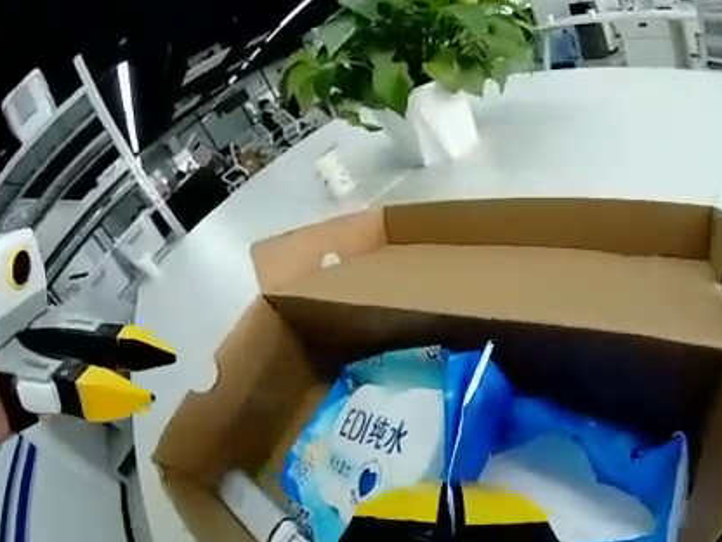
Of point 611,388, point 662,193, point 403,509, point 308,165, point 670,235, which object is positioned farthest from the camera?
point 308,165

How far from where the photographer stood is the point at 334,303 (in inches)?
8.61

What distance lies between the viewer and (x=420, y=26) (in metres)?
0.41

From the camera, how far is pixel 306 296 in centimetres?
24.0

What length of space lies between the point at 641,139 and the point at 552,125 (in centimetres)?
16.0

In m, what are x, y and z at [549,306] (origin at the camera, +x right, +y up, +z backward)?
(0.080, -0.015, -0.141)

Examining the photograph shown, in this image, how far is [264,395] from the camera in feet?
0.88

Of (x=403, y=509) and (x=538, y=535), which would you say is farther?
(x=403, y=509)

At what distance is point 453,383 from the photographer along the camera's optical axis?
12.1 centimetres

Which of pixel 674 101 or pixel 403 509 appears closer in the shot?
pixel 403 509

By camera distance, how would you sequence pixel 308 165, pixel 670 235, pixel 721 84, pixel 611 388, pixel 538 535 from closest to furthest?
pixel 538 535, pixel 611 388, pixel 670 235, pixel 721 84, pixel 308 165

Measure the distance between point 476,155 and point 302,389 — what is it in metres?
0.41

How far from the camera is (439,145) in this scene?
53.5 centimetres

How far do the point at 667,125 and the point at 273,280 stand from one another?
52.0cm

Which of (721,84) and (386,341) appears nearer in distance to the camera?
(386,341)

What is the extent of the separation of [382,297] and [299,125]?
5466 millimetres

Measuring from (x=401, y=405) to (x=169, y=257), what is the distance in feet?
4.31

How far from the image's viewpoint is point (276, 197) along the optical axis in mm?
921

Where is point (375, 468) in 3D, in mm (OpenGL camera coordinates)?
(3, -74, -125)

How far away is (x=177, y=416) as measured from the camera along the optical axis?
0.22 metres

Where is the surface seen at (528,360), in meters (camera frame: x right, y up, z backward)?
(0.071, -0.038, -0.141)

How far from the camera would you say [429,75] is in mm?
401

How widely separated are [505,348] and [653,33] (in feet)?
10.07
